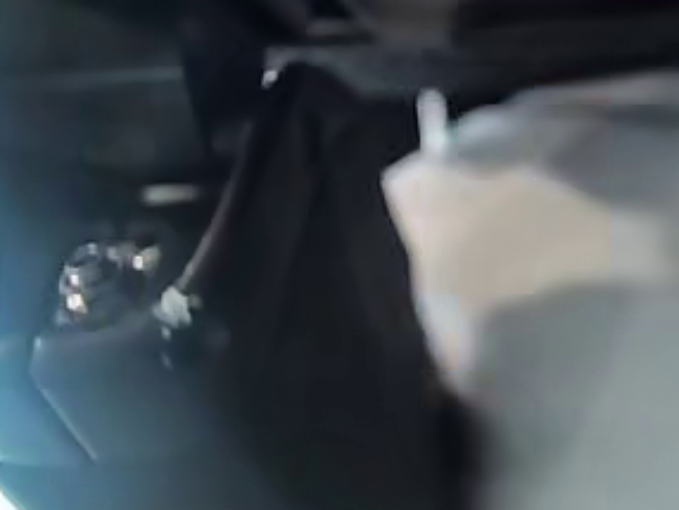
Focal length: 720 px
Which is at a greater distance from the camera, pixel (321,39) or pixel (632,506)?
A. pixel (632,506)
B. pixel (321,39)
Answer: A
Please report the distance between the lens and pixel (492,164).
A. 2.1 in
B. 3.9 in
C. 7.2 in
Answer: B
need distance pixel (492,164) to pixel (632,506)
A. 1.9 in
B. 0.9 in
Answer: A
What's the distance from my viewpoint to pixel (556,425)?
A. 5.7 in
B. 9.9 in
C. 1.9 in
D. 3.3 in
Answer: D
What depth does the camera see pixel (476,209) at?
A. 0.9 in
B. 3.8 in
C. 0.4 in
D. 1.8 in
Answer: B
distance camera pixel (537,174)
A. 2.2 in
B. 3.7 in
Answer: B
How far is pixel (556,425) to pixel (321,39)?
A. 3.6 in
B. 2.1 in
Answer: B
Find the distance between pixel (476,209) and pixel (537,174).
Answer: 0.4 in
